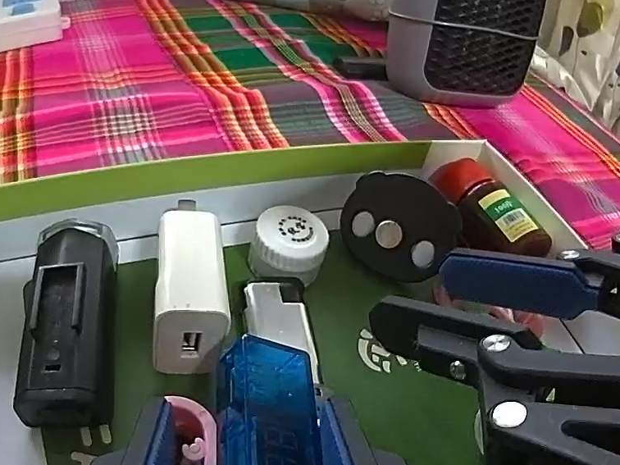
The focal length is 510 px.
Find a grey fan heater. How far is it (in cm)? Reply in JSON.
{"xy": [467, 19], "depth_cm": 26.4}
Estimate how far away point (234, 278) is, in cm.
18.3
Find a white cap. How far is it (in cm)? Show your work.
Pixel: (290, 240)
Edge pixels: (252, 238), (326, 251)
Span in pixels = sqrt((326 - 252)^2 + (251 - 238)^2) = 75 px
True span ≈ 2.6 cm
Distance from the camera = focal length * true span / span in pixels = 510 * 2.6 / 75 = 17.7 cm
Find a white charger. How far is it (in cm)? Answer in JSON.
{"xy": [192, 298], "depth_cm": 13.3}
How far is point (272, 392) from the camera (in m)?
0.128
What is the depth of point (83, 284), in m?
0.144
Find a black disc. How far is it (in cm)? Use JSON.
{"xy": [397, 228], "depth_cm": 18.3}
